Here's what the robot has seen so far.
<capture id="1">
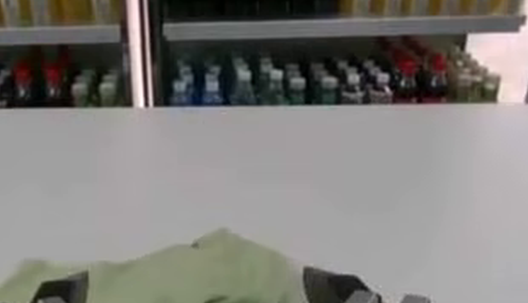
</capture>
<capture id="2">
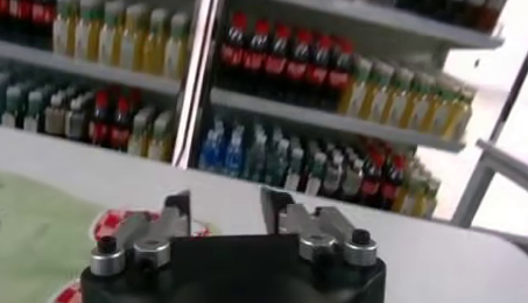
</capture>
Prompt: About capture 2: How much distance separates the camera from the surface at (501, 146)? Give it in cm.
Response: 116.7 centimeters

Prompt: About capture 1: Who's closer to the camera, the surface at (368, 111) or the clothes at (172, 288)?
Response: the clothes at (172, 288)

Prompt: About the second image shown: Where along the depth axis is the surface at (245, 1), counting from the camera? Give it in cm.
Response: 142.6 centimeters

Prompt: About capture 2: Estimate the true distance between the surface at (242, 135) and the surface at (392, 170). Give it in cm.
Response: 53.3 centimeters

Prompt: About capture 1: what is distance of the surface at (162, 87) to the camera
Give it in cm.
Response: 135.1 centimeters

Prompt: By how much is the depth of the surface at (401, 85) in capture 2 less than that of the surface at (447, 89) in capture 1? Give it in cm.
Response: 20.9 centimeters

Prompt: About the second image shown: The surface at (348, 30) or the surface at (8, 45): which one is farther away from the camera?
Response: the surface at (348, 30)

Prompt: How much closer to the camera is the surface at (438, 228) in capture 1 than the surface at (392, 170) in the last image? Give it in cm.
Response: 96.6 centimeters

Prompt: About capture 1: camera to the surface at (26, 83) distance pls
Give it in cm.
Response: 139.5 centimeters

